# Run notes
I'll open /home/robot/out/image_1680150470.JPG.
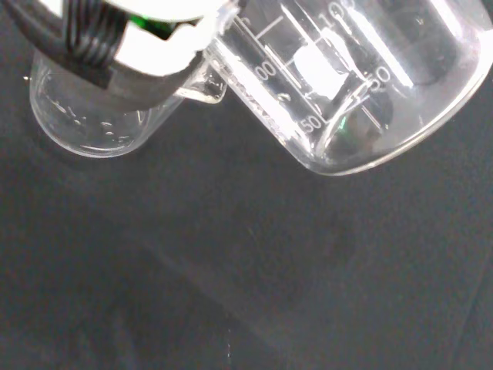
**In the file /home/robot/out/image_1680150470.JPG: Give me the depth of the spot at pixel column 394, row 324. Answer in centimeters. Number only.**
31.9

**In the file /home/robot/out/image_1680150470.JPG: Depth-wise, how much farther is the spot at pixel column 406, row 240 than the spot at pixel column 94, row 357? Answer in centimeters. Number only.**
11.5

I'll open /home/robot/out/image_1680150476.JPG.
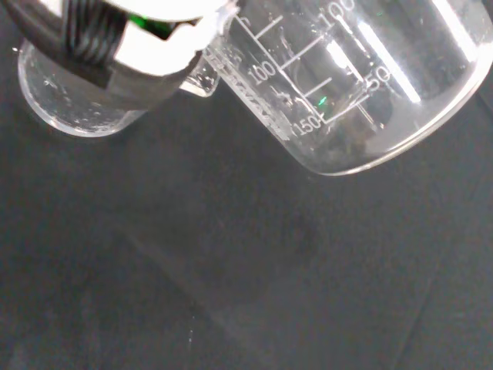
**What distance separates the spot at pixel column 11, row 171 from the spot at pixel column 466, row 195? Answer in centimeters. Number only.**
38.7

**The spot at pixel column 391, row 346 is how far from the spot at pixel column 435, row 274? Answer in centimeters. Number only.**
8.2

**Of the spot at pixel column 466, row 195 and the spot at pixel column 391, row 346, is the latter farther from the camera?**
no

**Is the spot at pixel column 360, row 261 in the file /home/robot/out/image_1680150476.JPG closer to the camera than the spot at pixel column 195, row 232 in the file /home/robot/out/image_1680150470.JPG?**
no

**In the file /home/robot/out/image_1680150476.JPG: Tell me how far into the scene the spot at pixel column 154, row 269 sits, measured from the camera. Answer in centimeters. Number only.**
26.2

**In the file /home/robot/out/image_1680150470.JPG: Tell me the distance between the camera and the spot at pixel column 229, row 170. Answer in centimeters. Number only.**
28.3

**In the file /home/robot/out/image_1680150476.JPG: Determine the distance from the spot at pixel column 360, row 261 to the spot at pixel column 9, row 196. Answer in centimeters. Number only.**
24.2

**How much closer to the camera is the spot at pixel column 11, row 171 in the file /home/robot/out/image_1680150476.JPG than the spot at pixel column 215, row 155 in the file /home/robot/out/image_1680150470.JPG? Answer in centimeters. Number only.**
5.1

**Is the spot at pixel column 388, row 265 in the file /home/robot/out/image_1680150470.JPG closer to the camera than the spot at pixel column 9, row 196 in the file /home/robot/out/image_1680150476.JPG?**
no

